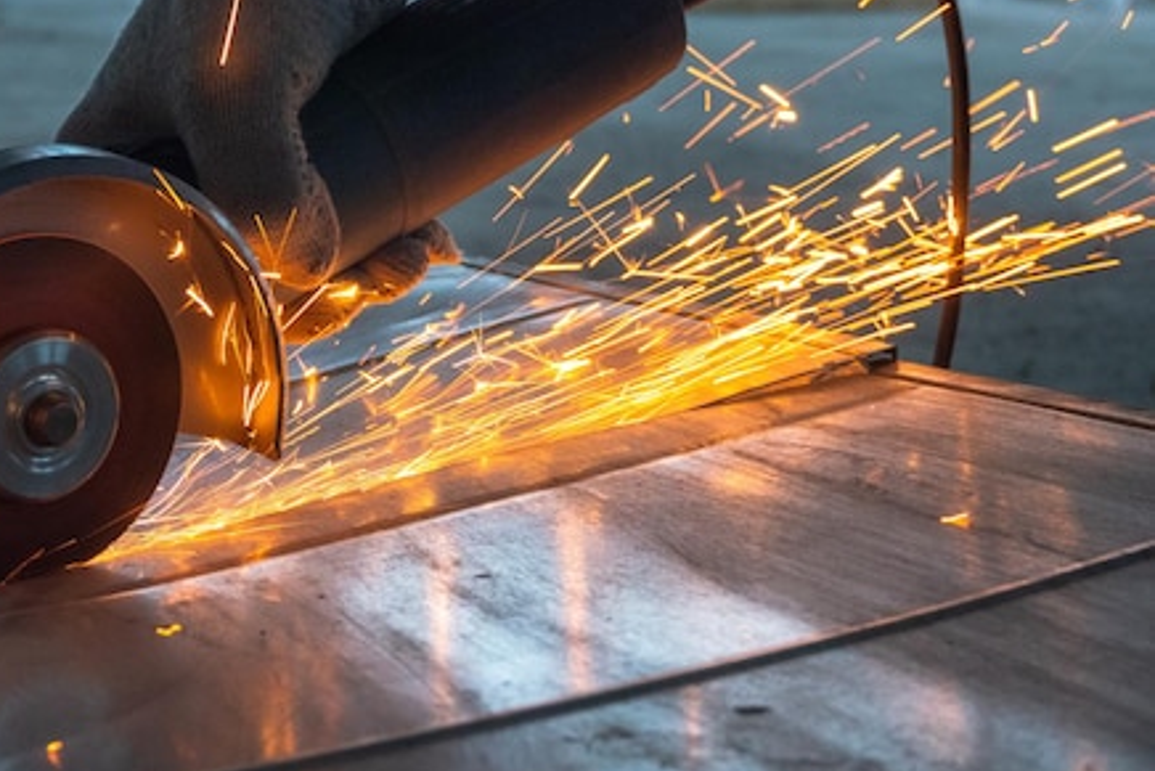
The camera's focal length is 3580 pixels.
[request] quick q: the disc center nut @ [46, 417] under 22 inches from the cam? True or false?
[reply] False.
[request] How far away from the viewer does the grinder handle @ [480, 83] sit, in inches?
[reply] Approx. 48.6 inches.
[request] What distance separates the white knit glove @ [271, 30] from the camera, in inches?
[reply] Approx. 46.7 inches.
[request] Can you tell how far the angle grinder @ [160, 284] is from the camera, in inches?
[reply] Approx. 45.9 inches.
[request] I'd like to know the distance between the angle grinder @ [160, 284] and the white knit glove @ [271, 30]. Answer in inches.
[reply] Approx. 3.7 inches.
[request] For this image, determine the depth of pixel [112, 533]. Answer in inches.
[reply] Approx. 46.7 inches.
